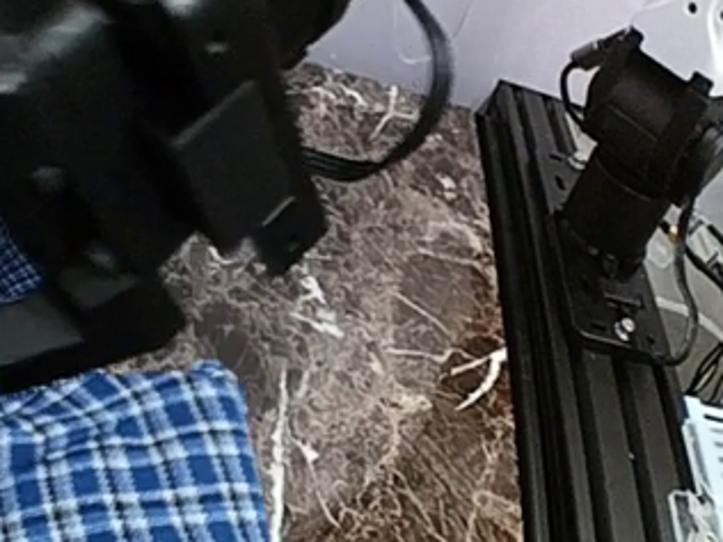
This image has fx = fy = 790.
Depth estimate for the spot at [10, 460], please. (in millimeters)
104 mm
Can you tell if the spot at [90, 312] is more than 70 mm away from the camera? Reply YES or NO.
YES
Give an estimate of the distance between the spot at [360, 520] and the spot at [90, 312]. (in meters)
0.231 m
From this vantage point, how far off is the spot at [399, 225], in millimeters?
478 mm
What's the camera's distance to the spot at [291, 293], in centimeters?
40.6 cm
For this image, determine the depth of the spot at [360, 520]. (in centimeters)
32.1 cm
